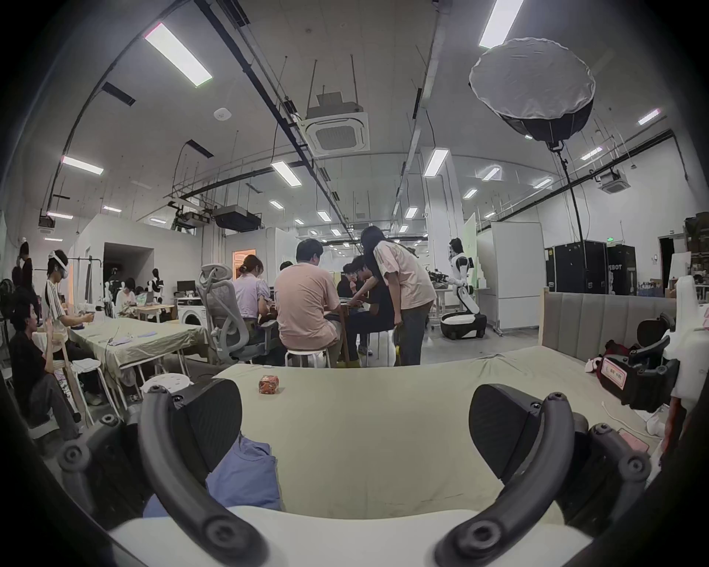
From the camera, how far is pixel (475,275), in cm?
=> 306.3 centimeters
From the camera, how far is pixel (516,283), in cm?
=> 265.1 centimeters
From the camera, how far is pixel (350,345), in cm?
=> 222.3 centimeters
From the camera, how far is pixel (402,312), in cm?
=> 145.6 centimeters
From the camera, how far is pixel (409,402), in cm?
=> 72.1 centimeters
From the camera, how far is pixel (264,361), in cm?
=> 178.2 centimeters
